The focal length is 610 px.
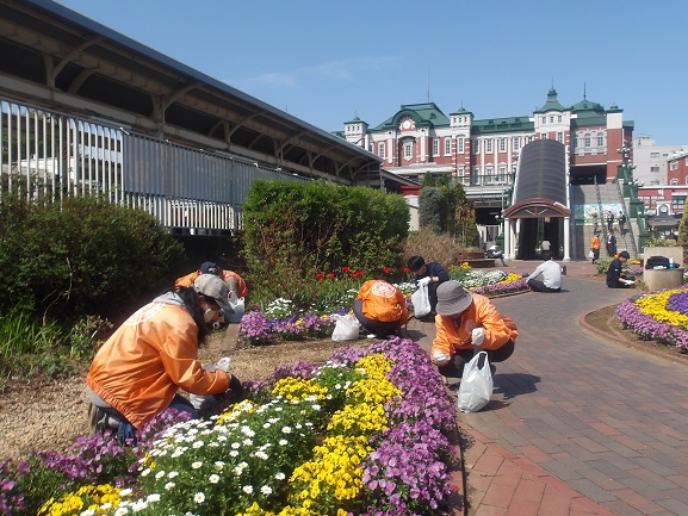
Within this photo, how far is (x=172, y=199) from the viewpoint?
11.0 metres

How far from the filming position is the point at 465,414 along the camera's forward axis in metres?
5.43

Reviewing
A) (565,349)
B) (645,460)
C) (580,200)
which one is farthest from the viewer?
(580,200)

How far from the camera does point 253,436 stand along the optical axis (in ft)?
10.4

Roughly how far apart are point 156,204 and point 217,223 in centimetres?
206

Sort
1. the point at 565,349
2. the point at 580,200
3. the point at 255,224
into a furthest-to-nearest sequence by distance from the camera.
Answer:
the point at 580,200 → the point at 255,224 → the point at 565,349

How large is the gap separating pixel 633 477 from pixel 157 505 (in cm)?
306

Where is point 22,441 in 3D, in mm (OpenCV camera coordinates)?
(-2093, 1194, 3940)

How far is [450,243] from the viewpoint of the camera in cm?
1934

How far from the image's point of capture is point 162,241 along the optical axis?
8665mm

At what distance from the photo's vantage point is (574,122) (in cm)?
7749

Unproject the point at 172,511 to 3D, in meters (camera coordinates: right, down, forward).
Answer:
(-0.73, 1.08, 2.59)

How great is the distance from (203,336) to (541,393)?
363cm

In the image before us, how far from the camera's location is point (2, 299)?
605 cm

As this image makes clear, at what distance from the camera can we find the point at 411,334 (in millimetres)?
9104

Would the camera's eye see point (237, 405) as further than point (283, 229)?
No

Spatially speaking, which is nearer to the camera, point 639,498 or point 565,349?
point 639,498

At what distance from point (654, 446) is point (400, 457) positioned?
7.86 feet

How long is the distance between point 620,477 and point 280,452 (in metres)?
2.33

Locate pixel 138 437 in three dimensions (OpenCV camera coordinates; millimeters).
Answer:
(-1225, 1076, 3627)

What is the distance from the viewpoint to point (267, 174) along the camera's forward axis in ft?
48.3

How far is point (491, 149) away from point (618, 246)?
44.3 metres

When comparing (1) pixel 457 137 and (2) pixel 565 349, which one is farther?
(1) pixel 457 137
